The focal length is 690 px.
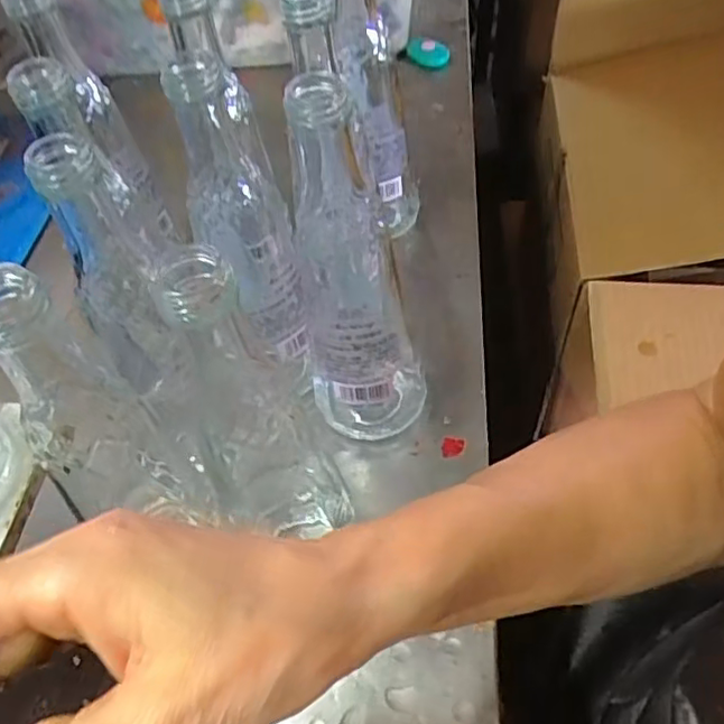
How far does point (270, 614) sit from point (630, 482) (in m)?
0.162

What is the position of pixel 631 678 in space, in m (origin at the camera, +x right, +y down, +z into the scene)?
(0.161, 0.189, 0.411)

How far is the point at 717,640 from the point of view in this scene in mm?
303

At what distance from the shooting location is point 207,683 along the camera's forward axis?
17.3 cm

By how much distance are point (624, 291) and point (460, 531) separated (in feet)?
1.257

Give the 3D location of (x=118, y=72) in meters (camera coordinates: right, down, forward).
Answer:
(-0.253, -0.301, 0.716)

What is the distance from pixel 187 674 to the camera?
0.173 m

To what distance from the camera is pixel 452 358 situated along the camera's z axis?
0.457m

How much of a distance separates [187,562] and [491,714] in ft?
0.671

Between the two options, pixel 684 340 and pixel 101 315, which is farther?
pixel 684 340

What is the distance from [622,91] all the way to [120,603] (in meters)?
0.874

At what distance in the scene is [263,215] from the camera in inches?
14.11

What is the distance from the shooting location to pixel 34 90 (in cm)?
31.1

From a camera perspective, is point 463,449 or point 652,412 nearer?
point 652,412

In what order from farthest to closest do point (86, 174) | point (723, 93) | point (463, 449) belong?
point (723, 93) > point (463, 449) > point (86, 174)

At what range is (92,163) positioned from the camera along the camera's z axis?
28.1 centimetres

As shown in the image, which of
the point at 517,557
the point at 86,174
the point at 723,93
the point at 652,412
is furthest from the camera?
the point at 723,93

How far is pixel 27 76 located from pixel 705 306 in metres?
0.482

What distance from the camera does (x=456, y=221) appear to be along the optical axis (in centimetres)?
57.3

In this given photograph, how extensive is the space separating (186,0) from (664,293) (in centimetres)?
40.5

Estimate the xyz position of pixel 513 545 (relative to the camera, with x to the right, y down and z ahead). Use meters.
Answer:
(0.052, 0.063, 0.237)

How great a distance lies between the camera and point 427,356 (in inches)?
17.87

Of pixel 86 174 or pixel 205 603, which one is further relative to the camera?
pixel 86 174
